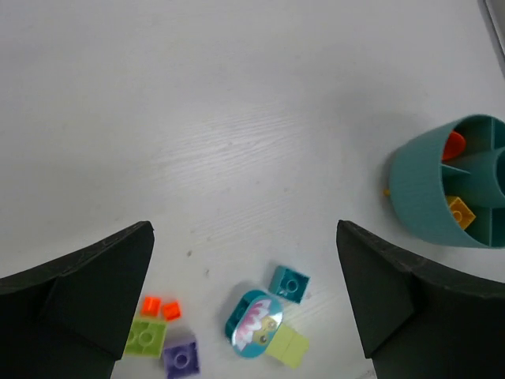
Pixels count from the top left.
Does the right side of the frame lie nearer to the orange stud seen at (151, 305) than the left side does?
no

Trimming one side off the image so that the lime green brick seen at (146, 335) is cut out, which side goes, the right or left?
left

